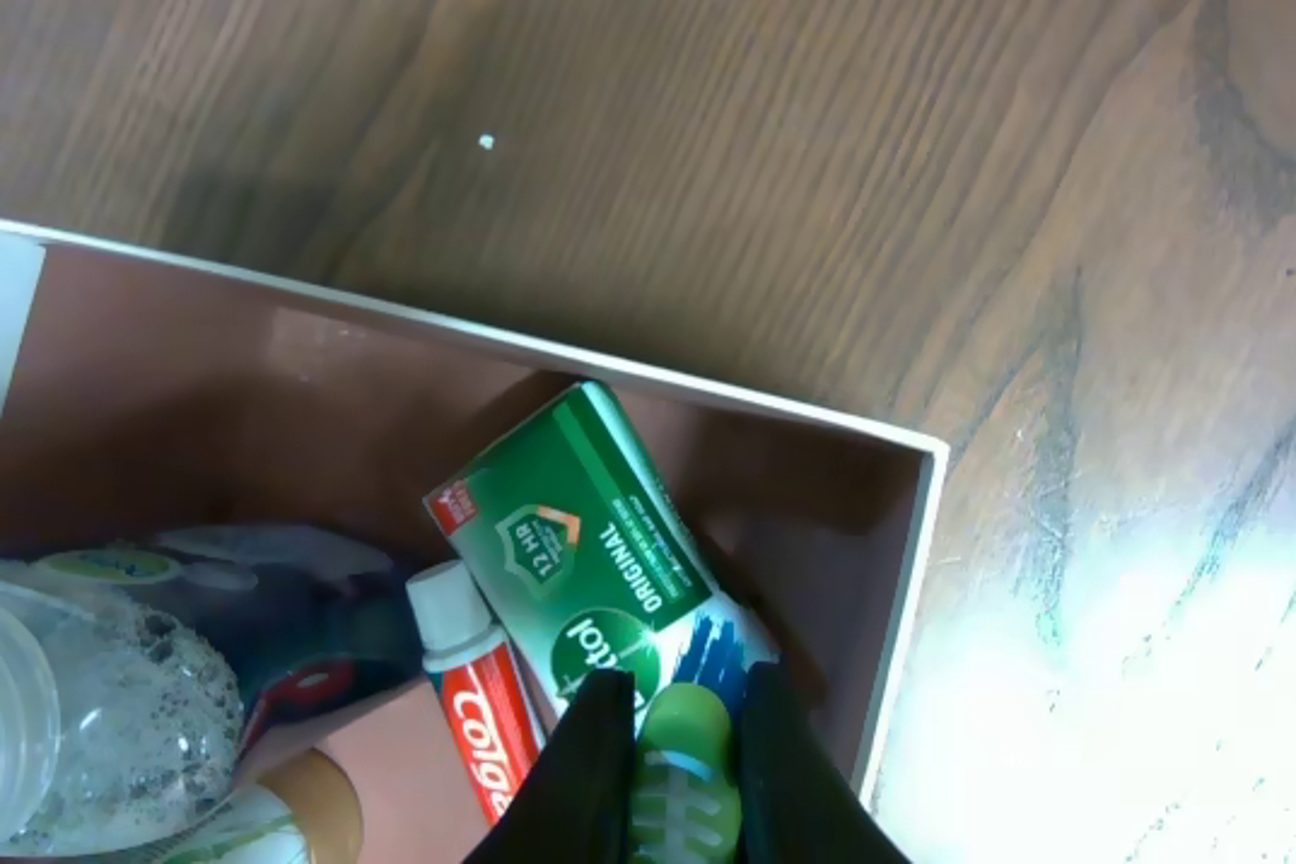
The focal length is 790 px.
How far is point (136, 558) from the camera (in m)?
0.16
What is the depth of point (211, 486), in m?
0.23
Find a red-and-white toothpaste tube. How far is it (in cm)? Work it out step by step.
Pixel: (471, 662)
Opposite edges: (441, 704), (517, 673)
Size in pixels = sqrt((517 - 441)^2 + (704 - 673)^2) = 82 px
Physical size ≈ 2.0 cm
Depth = focal length * physical size / size in pixels = 790 * 2.0 / 82 = 19.3 cm
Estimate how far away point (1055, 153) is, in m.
0.20
